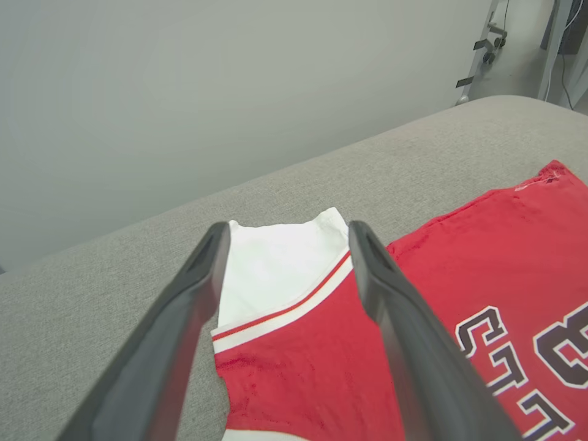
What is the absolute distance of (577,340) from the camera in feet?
0.754

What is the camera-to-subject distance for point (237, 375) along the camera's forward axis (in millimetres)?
216

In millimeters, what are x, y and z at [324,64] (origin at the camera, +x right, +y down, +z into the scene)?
(59, -308, 579)

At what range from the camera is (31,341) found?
241 mm

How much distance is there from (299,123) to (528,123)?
1.300ft

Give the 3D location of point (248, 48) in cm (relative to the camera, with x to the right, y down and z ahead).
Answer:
(-7.6, -29.5, 49.4)

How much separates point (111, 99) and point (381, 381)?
515mm

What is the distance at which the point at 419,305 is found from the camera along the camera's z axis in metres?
0.073

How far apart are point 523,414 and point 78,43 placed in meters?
0.610

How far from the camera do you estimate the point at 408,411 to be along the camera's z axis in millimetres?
63

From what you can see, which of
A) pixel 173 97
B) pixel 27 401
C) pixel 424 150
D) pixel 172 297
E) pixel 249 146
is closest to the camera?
pixel 172 297

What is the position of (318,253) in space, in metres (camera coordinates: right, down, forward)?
(0.023, 0.031, 0.288)

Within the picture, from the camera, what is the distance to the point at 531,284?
0.263 metres

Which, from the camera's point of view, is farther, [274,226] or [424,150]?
[424,150]

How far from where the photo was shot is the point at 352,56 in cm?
59.9

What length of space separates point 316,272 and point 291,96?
0.433m

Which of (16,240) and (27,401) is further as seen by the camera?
(16,240)

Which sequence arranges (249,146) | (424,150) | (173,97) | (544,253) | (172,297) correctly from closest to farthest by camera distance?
(172,297) → (544,253) → (424,150) → (173,97) → (249,146)

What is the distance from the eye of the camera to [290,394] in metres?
0.207

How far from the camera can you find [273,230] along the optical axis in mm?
315

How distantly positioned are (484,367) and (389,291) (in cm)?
19.7

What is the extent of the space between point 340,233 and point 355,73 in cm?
47.3

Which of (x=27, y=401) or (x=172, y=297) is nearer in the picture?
(x=172, y=297)
